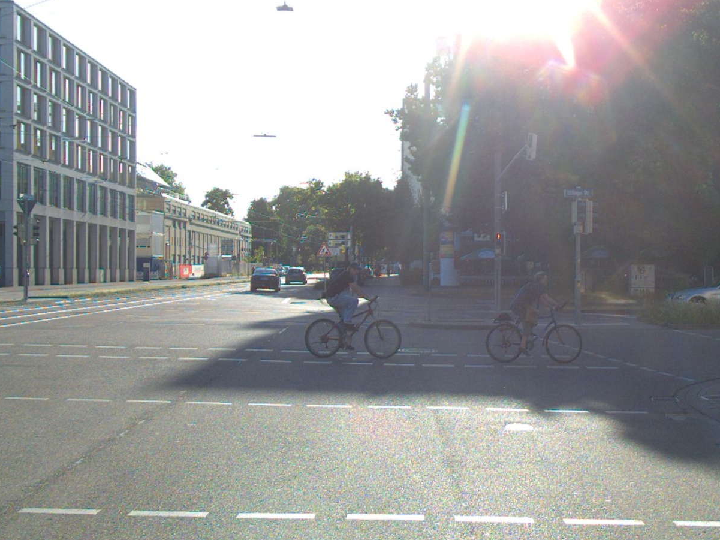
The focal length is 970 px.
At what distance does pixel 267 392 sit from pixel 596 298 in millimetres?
35199

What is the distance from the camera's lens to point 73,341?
19649 millimetres

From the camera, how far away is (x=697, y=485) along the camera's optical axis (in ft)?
23.8

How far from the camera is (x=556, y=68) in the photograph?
4582cm

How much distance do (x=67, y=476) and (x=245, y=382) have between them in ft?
20.0

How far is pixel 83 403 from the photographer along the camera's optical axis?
36.8 ft

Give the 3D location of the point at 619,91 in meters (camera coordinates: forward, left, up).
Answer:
(43.11, -11.74, 7.67)

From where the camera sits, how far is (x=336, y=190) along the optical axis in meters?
77.0

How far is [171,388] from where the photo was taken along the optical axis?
12.6m

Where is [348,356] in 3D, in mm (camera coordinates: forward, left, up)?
(17482, 201, -1490)

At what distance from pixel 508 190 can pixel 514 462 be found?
38.2 metres

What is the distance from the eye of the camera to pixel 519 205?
149ft

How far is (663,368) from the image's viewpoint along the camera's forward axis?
15.9m

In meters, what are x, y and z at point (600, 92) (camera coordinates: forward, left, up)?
(42.73, -10.79, 7.57)

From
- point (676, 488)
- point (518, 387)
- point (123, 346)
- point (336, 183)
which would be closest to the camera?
point (676, 488)

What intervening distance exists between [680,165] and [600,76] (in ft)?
17.9

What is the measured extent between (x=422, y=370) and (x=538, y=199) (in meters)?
29.8

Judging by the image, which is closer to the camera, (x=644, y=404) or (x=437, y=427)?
(x=437, y=427)

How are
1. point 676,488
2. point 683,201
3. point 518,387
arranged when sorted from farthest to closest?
point 683,201 → point 518,387 → point 676,488

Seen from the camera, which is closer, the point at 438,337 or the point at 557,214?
the point at 438,337

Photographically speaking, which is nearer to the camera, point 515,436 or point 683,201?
point 515,436

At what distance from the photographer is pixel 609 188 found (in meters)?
42.6

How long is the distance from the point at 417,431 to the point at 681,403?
400 cm
